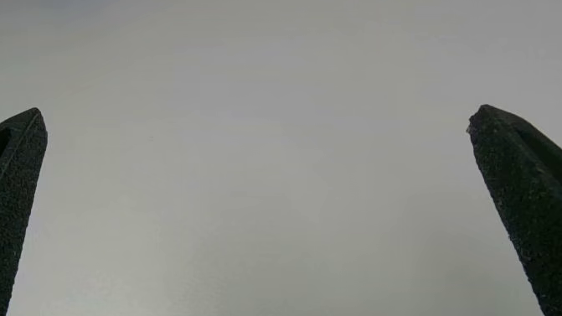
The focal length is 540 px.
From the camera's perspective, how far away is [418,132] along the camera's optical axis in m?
0.31

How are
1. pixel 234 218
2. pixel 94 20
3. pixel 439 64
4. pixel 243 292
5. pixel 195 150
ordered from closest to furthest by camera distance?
pixel 243 292, pixel 234 218, pixel 195 150, pixel 439 64, pixel 94 20

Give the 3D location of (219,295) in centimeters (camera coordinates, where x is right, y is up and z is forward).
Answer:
(-2.8, -6.2, 24.5)

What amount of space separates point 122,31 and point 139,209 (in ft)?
0.64

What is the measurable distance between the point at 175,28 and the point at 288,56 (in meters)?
0.10

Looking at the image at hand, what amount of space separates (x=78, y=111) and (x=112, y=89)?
29 mm

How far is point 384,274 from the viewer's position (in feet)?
0.82

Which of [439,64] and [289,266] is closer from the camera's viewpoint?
[289,266]

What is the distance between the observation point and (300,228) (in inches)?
10.62

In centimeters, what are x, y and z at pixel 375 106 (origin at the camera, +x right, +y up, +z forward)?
(5.6, 3.2, 33.3)

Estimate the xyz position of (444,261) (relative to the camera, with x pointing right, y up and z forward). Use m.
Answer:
(0.072, -0.046, 0.252)

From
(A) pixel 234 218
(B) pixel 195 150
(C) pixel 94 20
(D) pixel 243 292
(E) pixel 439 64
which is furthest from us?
(C) pixel 94 20

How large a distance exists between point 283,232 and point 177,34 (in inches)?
8.30

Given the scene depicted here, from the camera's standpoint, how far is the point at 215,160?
30.8 centimetres

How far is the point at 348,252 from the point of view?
0.846ft

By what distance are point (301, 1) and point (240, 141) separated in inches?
6.58

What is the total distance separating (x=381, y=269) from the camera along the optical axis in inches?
9.88

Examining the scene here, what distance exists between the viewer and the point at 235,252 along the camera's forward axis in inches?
10.27

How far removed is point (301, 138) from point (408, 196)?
0.231 feet

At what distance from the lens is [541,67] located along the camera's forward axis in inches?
13.74

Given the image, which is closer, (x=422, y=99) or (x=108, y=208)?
(x=108, y=208)

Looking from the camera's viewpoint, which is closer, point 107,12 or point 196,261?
point 196,261

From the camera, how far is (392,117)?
32.5cm
